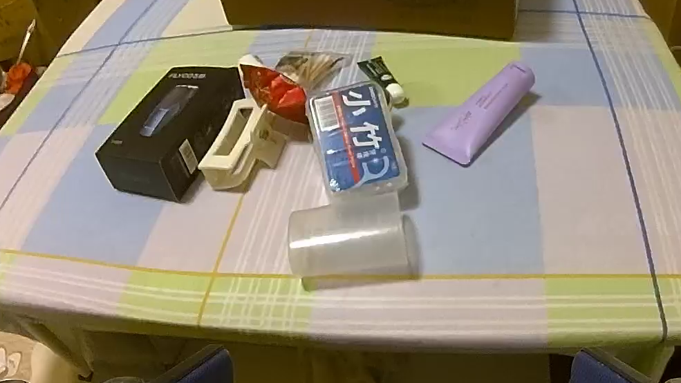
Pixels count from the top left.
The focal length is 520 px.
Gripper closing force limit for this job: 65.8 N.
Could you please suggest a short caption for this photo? Assorted small household items and packages sit on a table with a checked cloth.
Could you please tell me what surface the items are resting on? A table with a checked tablecloth
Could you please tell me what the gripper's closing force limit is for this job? The gripper's closing force limit is 65.8 N.
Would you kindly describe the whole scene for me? Several small items are gathered on a table covered with a pastel checked cloth, including a dark box, a cream plastic object, a red packet and a clear container with a blue label. A translucent cylinder lies towards the front, and a purple tube lies off to the right. Part of a brown box is visible at the back.
